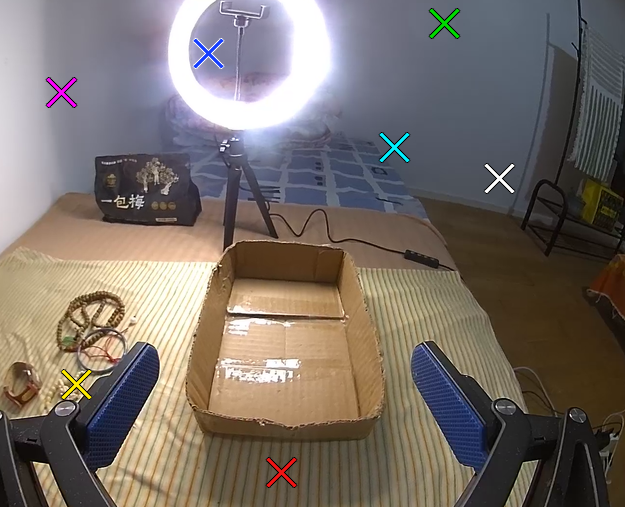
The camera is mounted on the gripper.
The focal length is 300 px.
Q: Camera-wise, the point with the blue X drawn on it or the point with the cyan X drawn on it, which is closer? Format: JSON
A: {"value": "point with the blue X drawn on it"}
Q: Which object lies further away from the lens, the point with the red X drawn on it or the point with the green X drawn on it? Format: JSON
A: {"value": "point with the green X drawn on it"}
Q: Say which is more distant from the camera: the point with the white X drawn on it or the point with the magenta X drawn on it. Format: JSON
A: {"value": "point with the white X drawn on it"}
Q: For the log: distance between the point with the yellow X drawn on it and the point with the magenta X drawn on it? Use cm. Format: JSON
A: {"value_cm": 75.5}
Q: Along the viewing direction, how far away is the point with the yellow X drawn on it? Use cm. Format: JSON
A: {"value_cm": 24.0}
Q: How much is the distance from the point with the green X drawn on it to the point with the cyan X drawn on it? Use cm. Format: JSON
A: {"value_cm": 86.6}
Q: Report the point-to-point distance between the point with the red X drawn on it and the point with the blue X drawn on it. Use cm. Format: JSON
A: {"value_cm": 55.2}
